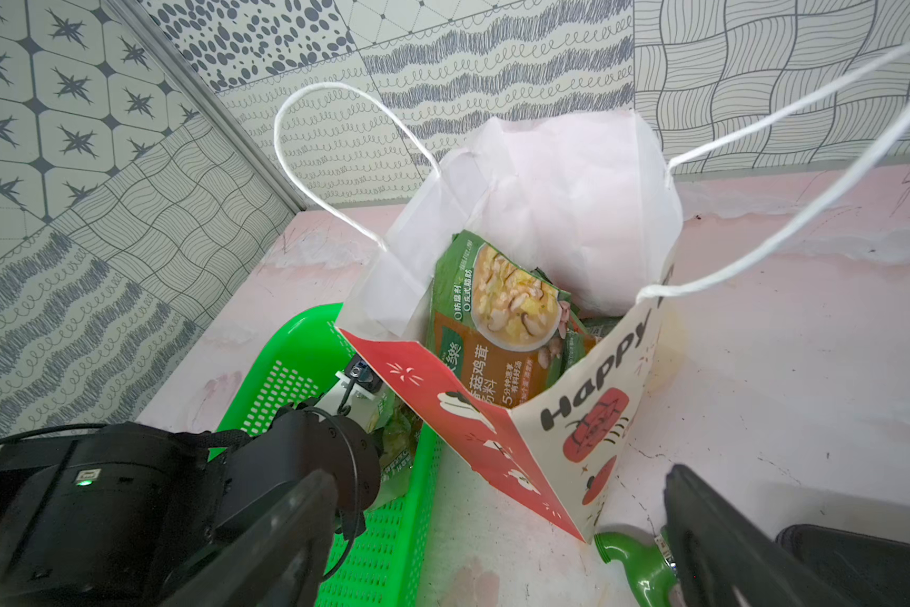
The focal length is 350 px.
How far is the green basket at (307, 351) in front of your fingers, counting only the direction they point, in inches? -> 12.5in
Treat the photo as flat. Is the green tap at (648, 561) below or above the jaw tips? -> below
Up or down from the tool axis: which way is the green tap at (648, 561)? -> down
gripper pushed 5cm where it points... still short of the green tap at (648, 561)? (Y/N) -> Y
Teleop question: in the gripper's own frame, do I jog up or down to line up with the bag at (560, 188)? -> up
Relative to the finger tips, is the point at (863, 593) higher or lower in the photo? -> lower
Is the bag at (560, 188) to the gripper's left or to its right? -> right
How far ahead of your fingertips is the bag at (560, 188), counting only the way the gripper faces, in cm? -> 23.3cm
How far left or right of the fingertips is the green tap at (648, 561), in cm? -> 11.9cm right
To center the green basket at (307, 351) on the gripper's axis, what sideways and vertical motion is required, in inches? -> 9.9in left, then 7.7in down
